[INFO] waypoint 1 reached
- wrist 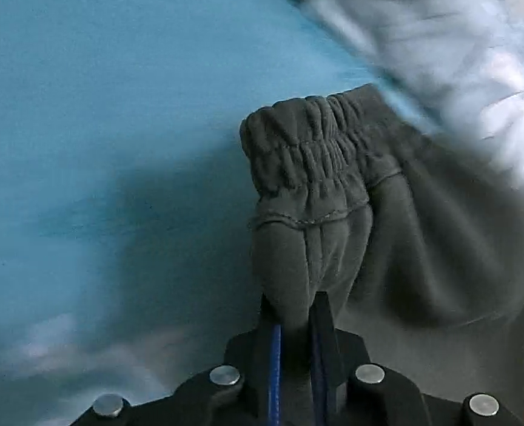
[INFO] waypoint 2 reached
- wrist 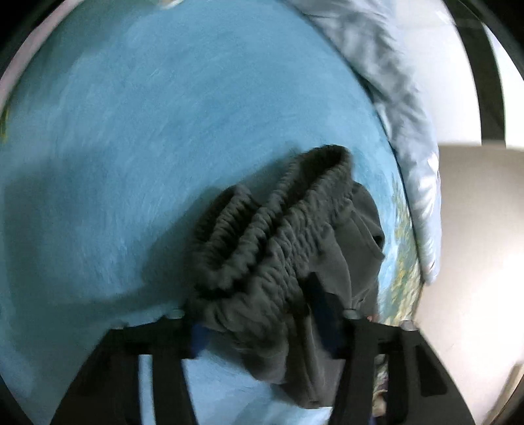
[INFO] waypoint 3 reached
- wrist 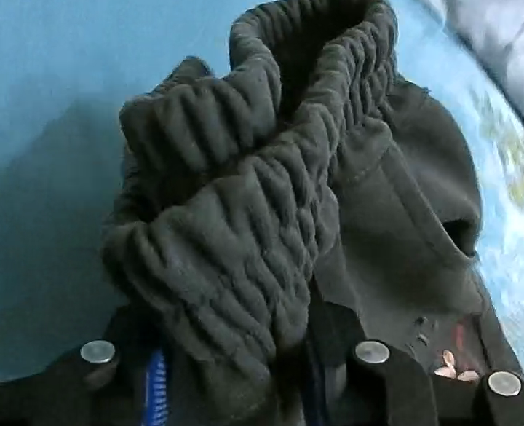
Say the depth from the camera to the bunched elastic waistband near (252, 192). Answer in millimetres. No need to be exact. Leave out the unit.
81
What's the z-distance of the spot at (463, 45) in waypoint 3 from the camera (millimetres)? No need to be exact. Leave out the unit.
479
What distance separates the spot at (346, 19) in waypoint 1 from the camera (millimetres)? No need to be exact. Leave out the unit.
305
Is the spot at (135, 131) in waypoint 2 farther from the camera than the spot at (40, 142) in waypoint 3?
No.
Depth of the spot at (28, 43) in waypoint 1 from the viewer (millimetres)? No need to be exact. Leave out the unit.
165
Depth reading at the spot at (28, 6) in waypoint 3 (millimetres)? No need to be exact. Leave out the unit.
195
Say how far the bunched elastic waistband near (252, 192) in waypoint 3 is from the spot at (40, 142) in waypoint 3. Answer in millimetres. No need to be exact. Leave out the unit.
152
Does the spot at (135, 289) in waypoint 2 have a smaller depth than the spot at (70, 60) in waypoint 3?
Yes.
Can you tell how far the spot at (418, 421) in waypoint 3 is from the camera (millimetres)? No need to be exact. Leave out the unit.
64
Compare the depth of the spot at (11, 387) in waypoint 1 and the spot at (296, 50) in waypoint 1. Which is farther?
spot at (296, 50) in waypoint 1
